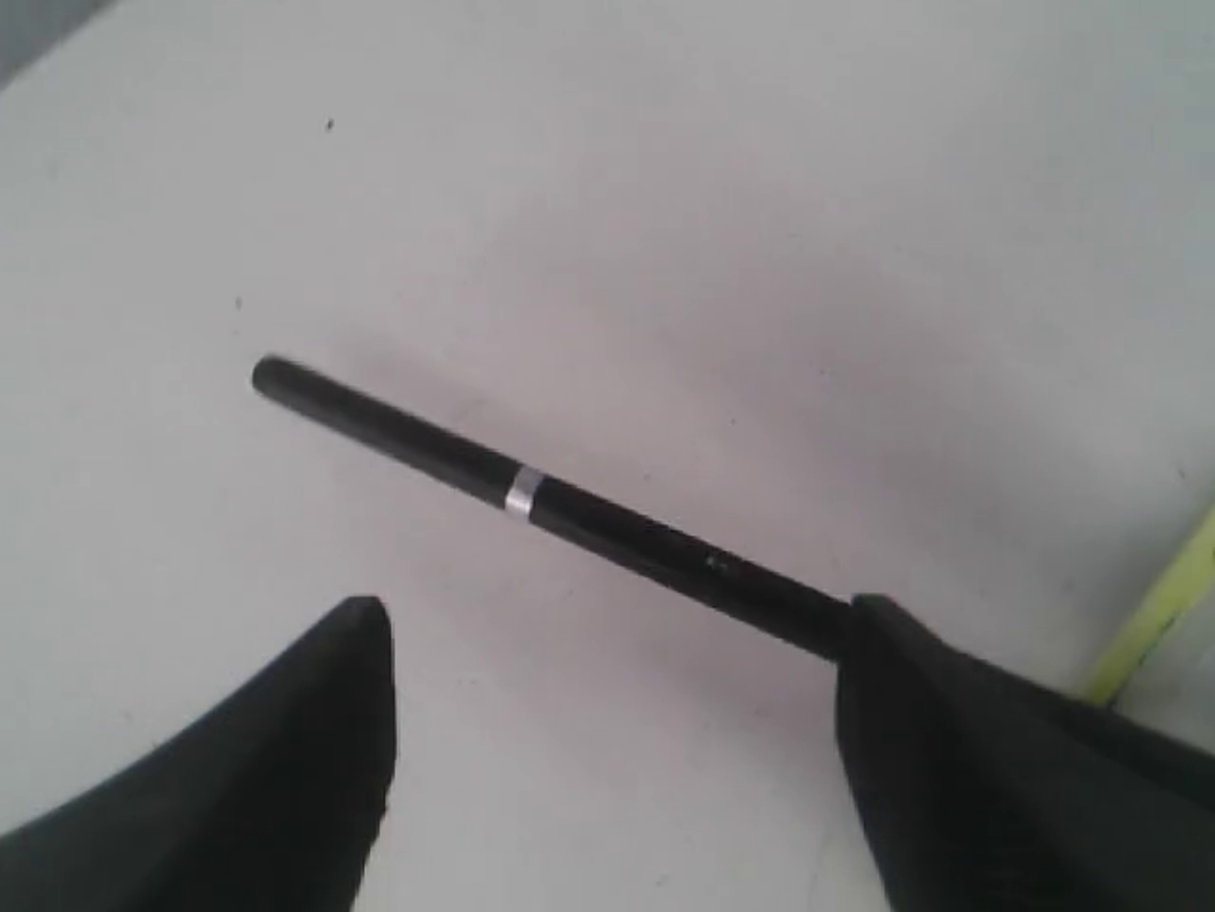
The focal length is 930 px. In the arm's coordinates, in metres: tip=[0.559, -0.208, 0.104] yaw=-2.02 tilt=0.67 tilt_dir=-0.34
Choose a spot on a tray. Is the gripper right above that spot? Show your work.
Tray: at (1153, 612)
Spot straight below the gripper: (644, 680)
Offset right in the picture ≈ 0.101 m
Offset up in the picture ≈ 0.013 m
Picture right, in the arm's axes = (cos(yaw), sin(yaw)) = (cos(-2.02), sin(-2.02)) = (-0.434, -0.901)
Picture up, in the arm's axes = (-sin(yaw), cos(yaw)) = (0.901, -0.434)
Move = offset right · picture right + offset up · picture up = 0.101 · (-0.434, -0.901) + 0.013 · (0.901, -0.434) = (-0.032, -0.097) m
Target = tip + move = (0.559, -0.208) + (-0.032, -0.097) = (0.527, -0.305) m
Length of the move = √((-0.032)² + (-0.097)²) = 0.102 m
Lined up (within 0.02 m)? 0.102 ≥ 0.02, so no
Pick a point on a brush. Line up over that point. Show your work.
Brush: at (610, 527)
Spot straight below the gripper: (644, 680)
Offset right in the picture ≈ -0.004 m
Offset up in the picture ≈ 0.026 m
Picture right, in the arm's axes = (cos(yaw), sin(yaw)) = (cos(-2.02), sin(-2.02)) = (-0.434, -0.901)
Picture up, in the arm's axes = (-sin(yaw), cos(yaw)) = (0.901, -0.434)
Move = offset right · picture right + offset up · picture up = -0.004 · (-0.434, -0.901) + 0.026 · (0.901, -0.434) = (0.025, -0.008) m
Target = tip + move = (0.559, -0.208) + (0.025, -0.008) = (0.584, -0.216) m
Length of the move = √(0.025² + (-0.008)²) = 0.026 m
Lined up before the move (within 0.02 m)? 0.026 ≥ 0.02, so no
